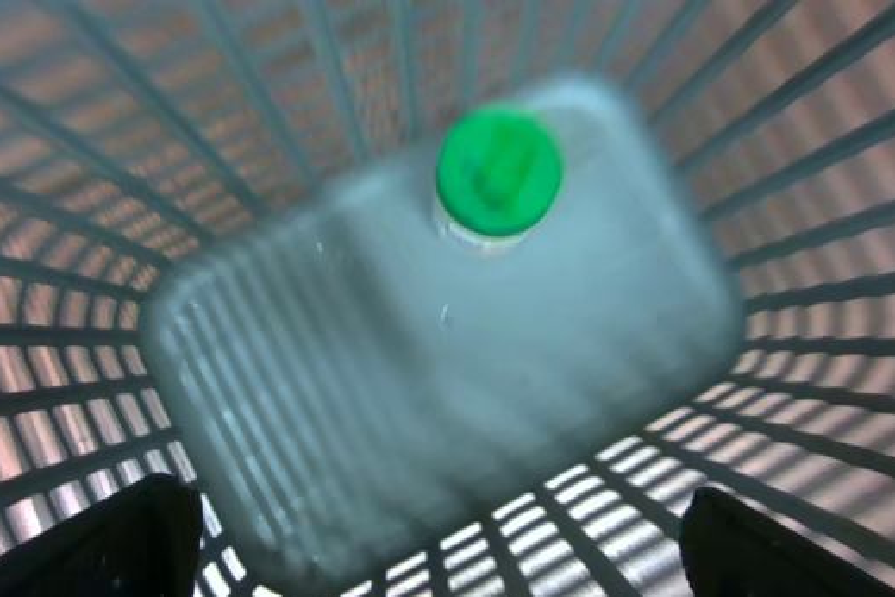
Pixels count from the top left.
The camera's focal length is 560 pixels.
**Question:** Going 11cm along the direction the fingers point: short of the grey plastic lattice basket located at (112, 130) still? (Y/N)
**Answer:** Y

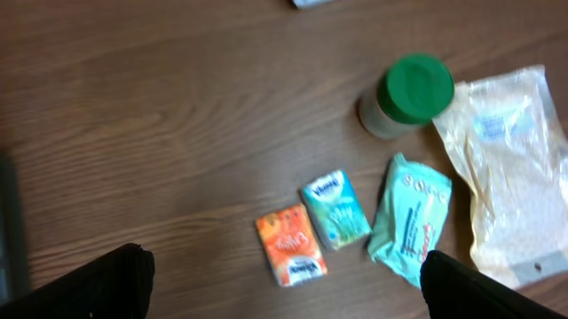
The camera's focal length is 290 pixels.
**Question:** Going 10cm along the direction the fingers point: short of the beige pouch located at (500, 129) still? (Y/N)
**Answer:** Y

